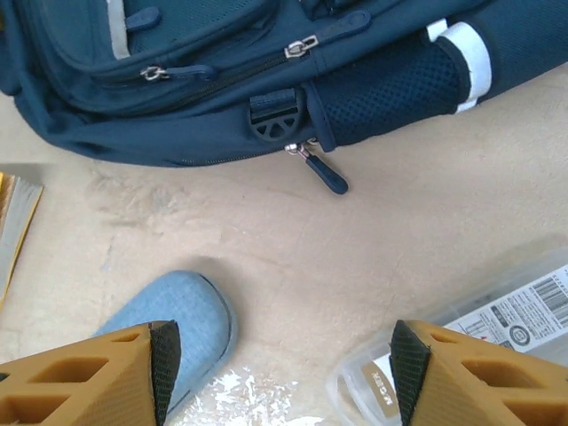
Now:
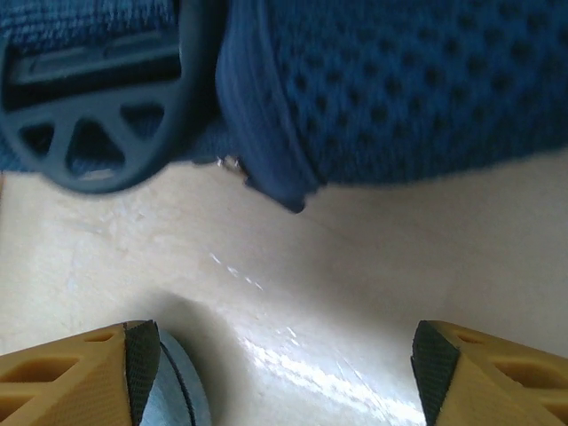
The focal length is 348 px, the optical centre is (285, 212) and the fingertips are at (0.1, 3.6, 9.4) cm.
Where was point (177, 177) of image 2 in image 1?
[204, 182]
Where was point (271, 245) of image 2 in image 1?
[272, 213]
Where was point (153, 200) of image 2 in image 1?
[186, 198]
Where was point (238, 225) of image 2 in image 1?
[250, 205]
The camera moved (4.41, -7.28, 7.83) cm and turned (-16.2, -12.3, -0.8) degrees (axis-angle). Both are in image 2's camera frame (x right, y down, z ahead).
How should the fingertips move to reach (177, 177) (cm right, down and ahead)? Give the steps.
In image 1: (204, 182)
Lens distortion: small
Without the rotation = (204, 182) rotated by (16.2, 12.3, 0.8) degrees = (279, 79)
Parallax in x = 279 - 177 = 102 px
Pixels from centre = 279 - 285 = -6 px
Depth = (focal length × move right - pixels from centre × move ahead) / parallax = (348 × 4.41 - (-6) × 7.83) / 102 = (1534.68 - (-46.98)) / 102 = 1581.66 / 102 = 15.5 cm
Right of the camera = (x - centre x) × depth / focal length = (177 - 285) × 15.5 / 348 = -4.8 cm
Down from the camera = (y - centre y) × depth / focal length = (177 - 212) × 15.5 / 348 = -1.6 cm
Offset = (right, down, depth) - fingertips = (-4.8, -1.6, 15.5) - (0.1, 3.6, 9.4) = (-4.9, -5.2, 6.1) cm
Between the fingers? no
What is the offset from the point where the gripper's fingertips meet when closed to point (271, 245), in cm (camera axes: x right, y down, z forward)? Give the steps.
In image 1: (272, 213)
Lens distortion: small
Without the rotation = (272, 213) rotated by (16.2, 12.3, 0.8) degrees = (350, 111)
Parallax in y = 111 - 245 = -134 px
Pixels from centre = 111 - 212 = -101 px
Depth = (focal length × move down - pixels from centre × move ahead) / parallax = (348 × (-7.28) - (-101) × 7.83) / (-134) = (-2533.44 - (-790.83)) / (-134) = -1742.61 / (-134) = 13.0 cm
Right of the camera = (x - centre x) × depth / focal length = (271 - 285) × 13.0 / 348 = -0.5 cm
Down from the camera = (y - centre y) × depth / focal length = (245 - 212) × 13.0 / 348 = 1.2 cm
Offset = (right, down, depth) - fingertips = (-0.5, 1.2, 13.0) - (0.1, 3.6, 9.4) = (-0.6, -2.4, 3.6) cm
Between the fingers? no
